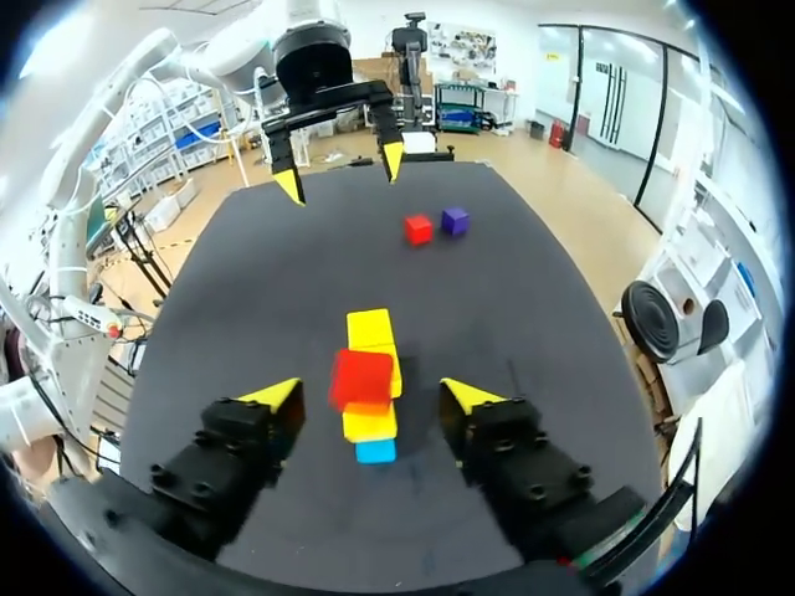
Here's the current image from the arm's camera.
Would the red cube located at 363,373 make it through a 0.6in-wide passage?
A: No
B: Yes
A: No

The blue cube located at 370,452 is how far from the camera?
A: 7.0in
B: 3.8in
A: 7.0in

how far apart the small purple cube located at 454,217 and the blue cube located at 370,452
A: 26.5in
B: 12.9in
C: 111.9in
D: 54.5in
B: 12.9in

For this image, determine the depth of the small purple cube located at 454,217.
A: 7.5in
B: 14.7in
B: 14.7in

